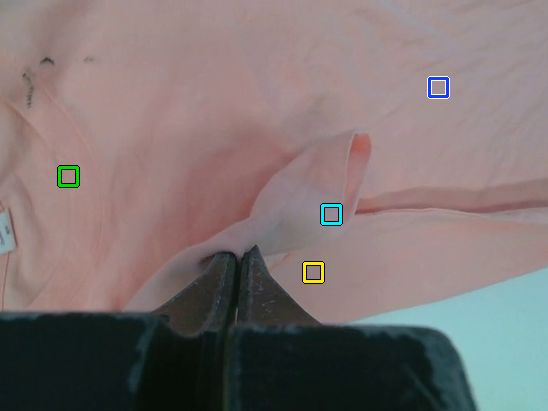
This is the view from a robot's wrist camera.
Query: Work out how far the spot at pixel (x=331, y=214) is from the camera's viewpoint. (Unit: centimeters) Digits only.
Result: 18.6
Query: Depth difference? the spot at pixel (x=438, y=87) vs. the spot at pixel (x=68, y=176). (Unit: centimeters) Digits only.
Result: 11.0
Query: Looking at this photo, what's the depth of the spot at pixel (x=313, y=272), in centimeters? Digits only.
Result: 31.2
